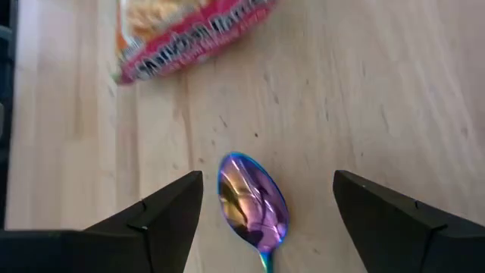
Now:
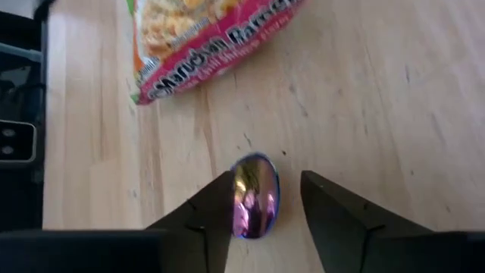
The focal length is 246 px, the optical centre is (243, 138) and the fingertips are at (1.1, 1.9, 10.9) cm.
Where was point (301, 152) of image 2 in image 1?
[271, 134]
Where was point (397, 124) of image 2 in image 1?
[353, 111]
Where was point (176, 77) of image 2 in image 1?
[159, 60]
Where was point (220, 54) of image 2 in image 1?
[202, 41]
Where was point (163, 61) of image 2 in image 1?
[146, 43]
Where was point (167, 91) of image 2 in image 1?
[149, 73]
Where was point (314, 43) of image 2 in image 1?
[287, 37]
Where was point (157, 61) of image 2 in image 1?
[140, 43]
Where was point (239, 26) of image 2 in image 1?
[221, 15]
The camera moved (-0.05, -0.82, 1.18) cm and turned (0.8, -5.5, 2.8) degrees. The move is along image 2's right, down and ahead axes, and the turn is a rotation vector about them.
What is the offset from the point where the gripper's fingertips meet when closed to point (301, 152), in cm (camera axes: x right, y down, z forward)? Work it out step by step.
In image 1: (271, 134)
Lens distortion: small
Without the rotation = (271, 134) rotated by (-0.8, 5.5, -2.8) degrees = (295, 135)
Disparity in y = 135 - 152 = -17 px
Pixels from centre = 135 - 138 = -3 px
Depth = (focal length * move down - pixels from centre * move ahead) / disparity = (246 * (-0.82) - (-3) * 1.18) / (-17) = (-201.72 - (-3.54)) / (-17) = -198.18 / (-17) = 11.7 cm
Right of the camera = (x - centre x) * depth / focal length = (301 - 243) * 11.7 / 246 = 2.8 cm
Down from the camera = (y - centre y) * depth / focal length = (152 - 138) * 11.7 / 246 = 0.7 cm
From the fingertips = (right, down, depth) - fingertips = (2.8, 0.7, 11.7) - (1.1, 1.9, 10.9) = (1.7, -1.2, 0.8) cm
If I closed now, would that point be between the fingertips? maybe
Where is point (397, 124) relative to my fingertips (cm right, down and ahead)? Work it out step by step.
In image 1: (353, 111)
Lens distortion: small
Without the rotation = (353, 111) rotated by (-0.8, 5.5, -2.8) degrees = (381, 107)
Disparity in y = 107 - 124 = -17 px
Pixels from centre = 107 - 138 = -31 px
Depth = (focal length * move down - pixels from centre * move ahead) / disparity = (246 * (-0.82) - (-31) * 1.18) / (-17) = (-201.72 - (-36.58)) / (-17) = -165.14 / (-17) = 9.7 cm
Right of the camera = (x - centre x) * depth / focal length = (397 - 243) * 9.7 / 246 = 6.1 cm
Down from the camera = (y - centre y) * depth / focal length = (124 - 138) * 9.7 / 246 = -0.6 cm
From the fingertips = (right, down, depth) - fingertips = (6.1, -0.6, 9.7) - (1.1, 1.9, 10.9) = (5.0, -2.5, -1.2) cm
If I closed now, would that point be between the fingertips? no
